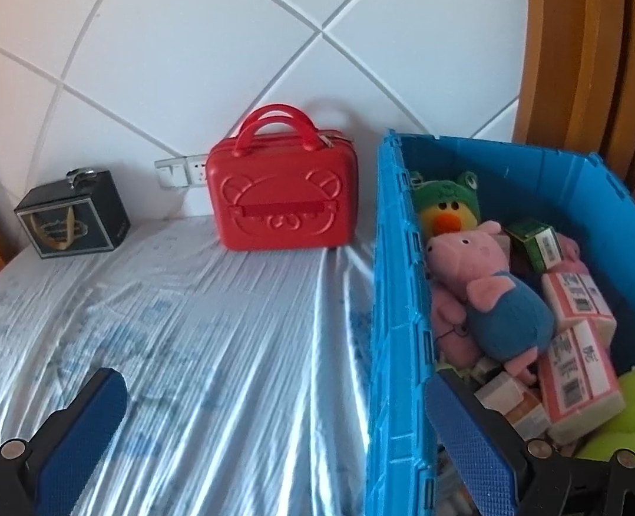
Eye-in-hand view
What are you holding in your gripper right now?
Nothing, it's empty
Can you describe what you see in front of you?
I see a surface covered with a shiny, pale sheet against a white tiled wall, with a small black box and a red case standing at the back. On the right is a blue crate holding plush toys and several small boxes. The two sides of my gripper show at the bottom of the view.
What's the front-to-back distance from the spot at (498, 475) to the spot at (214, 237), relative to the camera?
Around 76.8 cm.
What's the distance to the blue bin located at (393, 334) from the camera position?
Around 28.9 cm.
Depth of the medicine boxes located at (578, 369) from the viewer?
Around 29.6 cm.
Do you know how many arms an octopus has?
An octopus has eight arms.
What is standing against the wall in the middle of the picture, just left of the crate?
A red case with handles
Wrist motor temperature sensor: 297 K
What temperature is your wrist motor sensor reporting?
My wrist motor temperature sensor reads 297 K.
